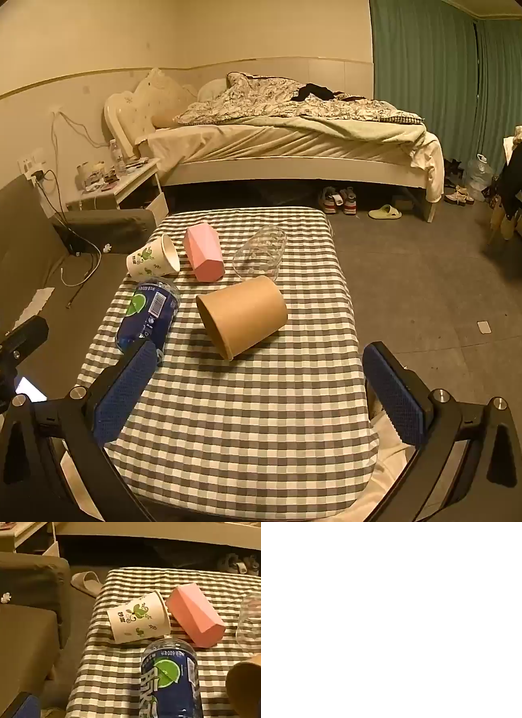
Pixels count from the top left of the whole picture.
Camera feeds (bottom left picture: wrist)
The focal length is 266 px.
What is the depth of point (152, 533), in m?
1.43
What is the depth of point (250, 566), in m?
1.57
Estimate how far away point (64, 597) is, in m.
0.83
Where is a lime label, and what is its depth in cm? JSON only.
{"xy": [171, 691], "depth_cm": 26.5}
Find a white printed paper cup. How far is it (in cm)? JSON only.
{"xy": [139, 617], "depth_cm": 37.3}
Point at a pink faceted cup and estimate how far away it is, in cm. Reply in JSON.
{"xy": [193, 615], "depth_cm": 39.5}
